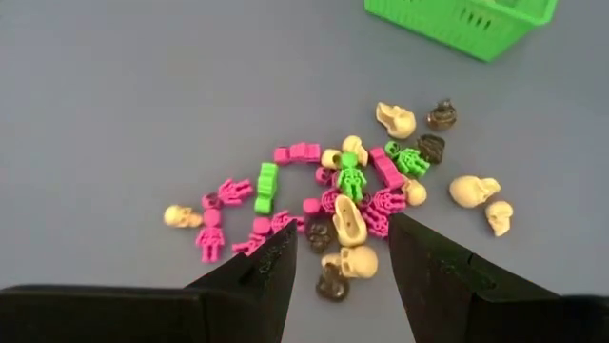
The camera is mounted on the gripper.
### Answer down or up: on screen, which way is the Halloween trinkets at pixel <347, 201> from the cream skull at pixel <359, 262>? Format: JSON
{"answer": "up"}

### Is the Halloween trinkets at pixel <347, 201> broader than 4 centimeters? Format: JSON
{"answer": false}

